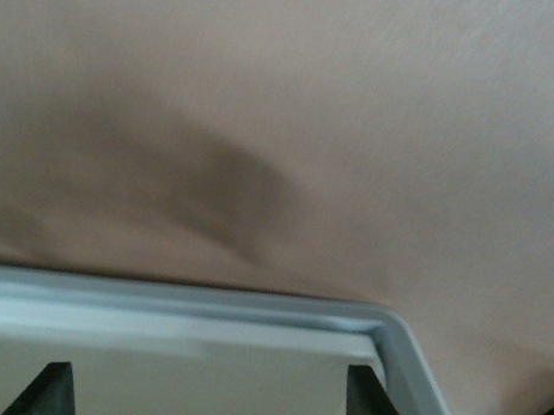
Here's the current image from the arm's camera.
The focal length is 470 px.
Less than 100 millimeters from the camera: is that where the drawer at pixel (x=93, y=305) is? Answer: Nope.
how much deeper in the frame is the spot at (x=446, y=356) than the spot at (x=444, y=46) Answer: 94 millimeters.
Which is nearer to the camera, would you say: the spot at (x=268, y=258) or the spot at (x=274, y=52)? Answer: The spot at (x=274, y=52).
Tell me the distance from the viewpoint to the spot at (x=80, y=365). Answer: 203 millimeters.
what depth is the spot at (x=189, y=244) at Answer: 206 millimeters.
